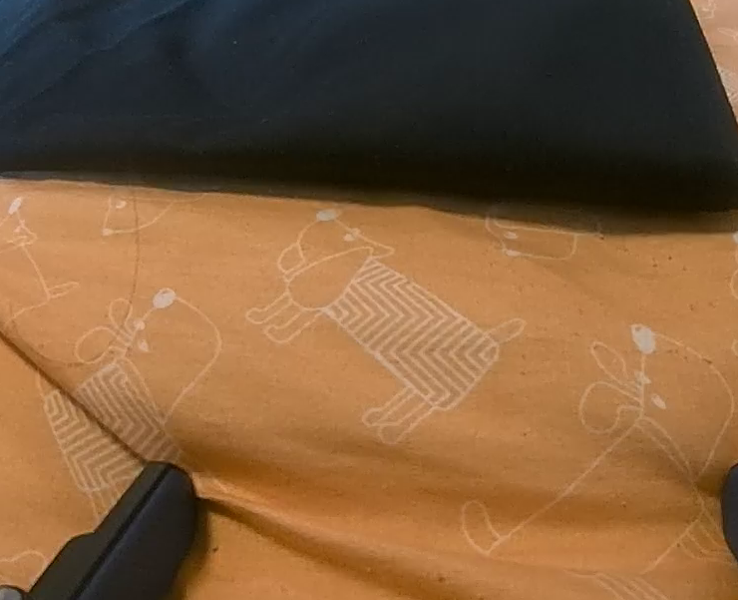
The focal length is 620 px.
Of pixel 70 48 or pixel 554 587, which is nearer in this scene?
pixel 554 587

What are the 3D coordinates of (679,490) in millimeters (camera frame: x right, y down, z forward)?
(65, 40, 115)

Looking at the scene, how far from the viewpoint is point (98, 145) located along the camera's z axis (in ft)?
0.675

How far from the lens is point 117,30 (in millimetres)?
255

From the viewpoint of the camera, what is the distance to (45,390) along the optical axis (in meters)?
0.159

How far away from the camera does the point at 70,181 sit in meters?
0.212

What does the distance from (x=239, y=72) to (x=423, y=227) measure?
9.7 cm

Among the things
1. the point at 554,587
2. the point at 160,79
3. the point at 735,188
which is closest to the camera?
the point at 554,587

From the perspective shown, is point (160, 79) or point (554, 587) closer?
point (554, 587)

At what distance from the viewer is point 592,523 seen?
0.115 meters

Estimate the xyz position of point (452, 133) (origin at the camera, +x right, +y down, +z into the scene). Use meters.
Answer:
(0.023, -0.047, 0.170)

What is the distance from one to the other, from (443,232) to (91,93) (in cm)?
16.1

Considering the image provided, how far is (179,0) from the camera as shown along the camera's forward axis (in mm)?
261

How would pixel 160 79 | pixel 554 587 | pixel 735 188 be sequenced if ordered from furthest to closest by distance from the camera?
pixel 160 79 > pixel 735 188 > pixel 554 587

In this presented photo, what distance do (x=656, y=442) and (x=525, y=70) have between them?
0.397ft

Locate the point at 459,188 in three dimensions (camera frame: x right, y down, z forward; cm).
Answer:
(2.5, -3.2, 17.3)

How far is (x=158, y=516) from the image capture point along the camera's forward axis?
0.116 meters

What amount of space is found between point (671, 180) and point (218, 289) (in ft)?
0.419

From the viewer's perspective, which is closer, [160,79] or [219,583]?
[219,583]

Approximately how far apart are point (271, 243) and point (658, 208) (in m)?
0.110

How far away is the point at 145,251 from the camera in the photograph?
17.9cm

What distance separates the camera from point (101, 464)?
0.471ft

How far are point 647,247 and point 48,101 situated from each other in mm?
238
